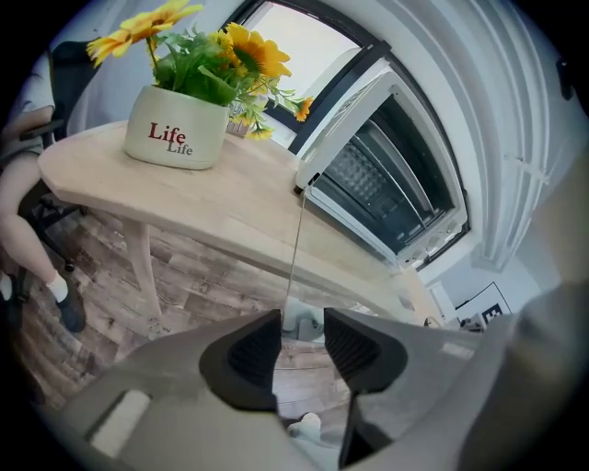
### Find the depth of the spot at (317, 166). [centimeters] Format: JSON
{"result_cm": 21}

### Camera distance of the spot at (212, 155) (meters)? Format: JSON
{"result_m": 0.14}

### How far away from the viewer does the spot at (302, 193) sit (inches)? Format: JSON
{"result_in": 11}

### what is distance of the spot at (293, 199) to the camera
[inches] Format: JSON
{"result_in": 9}

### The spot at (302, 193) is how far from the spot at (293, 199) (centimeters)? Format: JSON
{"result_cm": 4}

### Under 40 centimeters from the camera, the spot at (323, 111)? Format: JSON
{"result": false}

